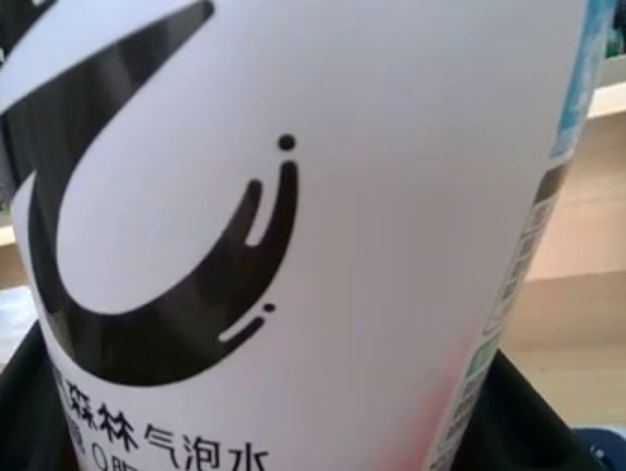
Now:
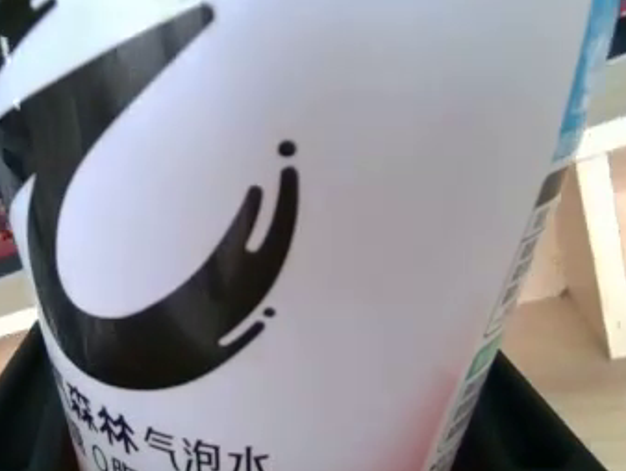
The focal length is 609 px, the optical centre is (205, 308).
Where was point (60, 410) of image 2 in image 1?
on the gripper
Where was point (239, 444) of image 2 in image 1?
moved
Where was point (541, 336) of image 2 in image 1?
[624, 299]
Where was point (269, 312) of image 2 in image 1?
moved
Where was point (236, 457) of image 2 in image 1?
moved
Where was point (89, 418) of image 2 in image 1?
on the gripper
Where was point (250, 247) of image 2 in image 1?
moved
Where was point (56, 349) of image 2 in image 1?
on the gripper
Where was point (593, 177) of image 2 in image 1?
out of view
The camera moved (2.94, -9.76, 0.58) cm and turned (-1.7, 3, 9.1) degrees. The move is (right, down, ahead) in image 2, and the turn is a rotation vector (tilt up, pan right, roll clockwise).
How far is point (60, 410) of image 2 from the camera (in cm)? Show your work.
Match in image 1: it moves with the camera, so can't triangulate
Depth by eye ≈ 9.0 cm
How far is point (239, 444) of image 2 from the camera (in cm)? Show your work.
Match in image 1: it moved, so can't triangulate
Depth by eye ≈ 6.7 cm
